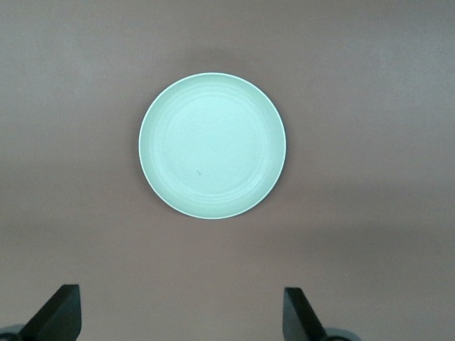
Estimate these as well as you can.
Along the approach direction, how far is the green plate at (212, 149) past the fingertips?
The green plate at (212, 149): 39.4 cm.
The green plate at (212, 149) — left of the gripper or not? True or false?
False
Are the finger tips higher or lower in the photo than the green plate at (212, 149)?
In the photo, the finger tips appear lower than the green plate at (212, 149).
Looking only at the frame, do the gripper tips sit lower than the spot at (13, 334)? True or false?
False.
